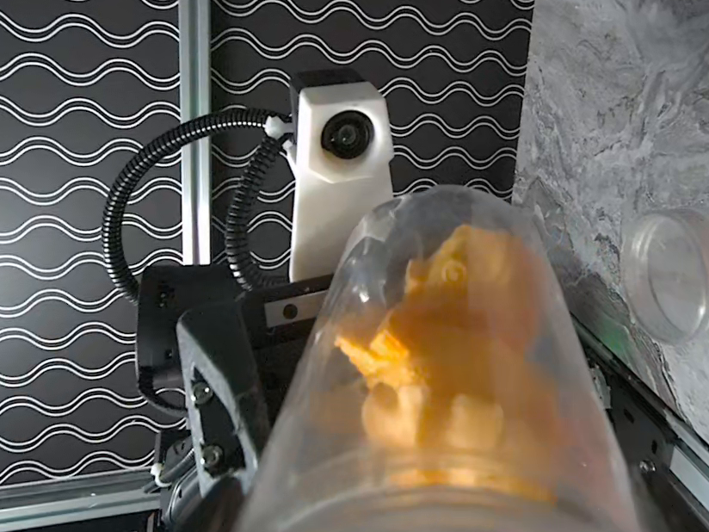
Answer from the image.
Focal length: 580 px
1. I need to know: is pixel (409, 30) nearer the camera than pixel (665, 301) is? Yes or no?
No
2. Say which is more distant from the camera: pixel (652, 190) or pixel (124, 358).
pixel (124, 358)
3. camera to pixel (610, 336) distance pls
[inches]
20.9
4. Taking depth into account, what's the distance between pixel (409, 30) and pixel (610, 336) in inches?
16.3
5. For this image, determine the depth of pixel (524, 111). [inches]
26.7
